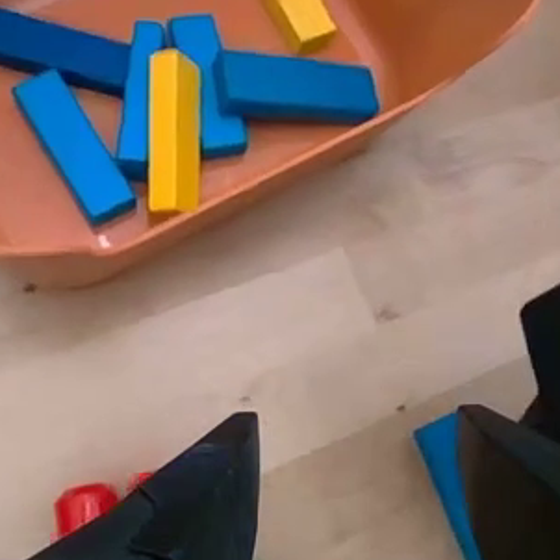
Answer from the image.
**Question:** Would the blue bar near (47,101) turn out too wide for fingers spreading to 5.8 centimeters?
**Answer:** no

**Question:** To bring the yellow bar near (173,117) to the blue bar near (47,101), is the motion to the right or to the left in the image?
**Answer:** left

